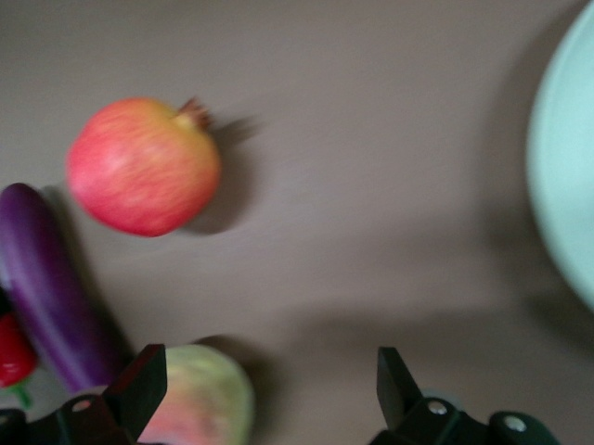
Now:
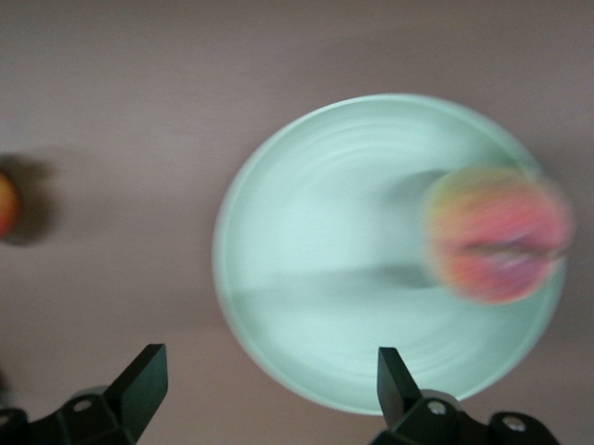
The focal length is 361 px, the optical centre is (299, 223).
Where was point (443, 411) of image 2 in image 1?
on the gripper
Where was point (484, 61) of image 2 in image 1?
out of view
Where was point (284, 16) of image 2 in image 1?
out of view
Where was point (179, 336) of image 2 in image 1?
[435, 327]
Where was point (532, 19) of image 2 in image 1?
out of view
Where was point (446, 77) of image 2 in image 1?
out of view
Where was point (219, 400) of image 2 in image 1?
hidden
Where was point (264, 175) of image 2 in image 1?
[572, 57]
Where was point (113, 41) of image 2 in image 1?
out of view
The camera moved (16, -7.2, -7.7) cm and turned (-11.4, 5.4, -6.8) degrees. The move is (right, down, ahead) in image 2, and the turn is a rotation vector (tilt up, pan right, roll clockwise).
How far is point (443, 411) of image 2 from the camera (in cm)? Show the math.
In image 1: it moves with the camera, so can't triangulate
Depth by eye ≈ 10.2 cm
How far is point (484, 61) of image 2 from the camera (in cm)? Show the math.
In image 1: out of view, so can't triangulate
Depth by eye ≈ 23.5 cm
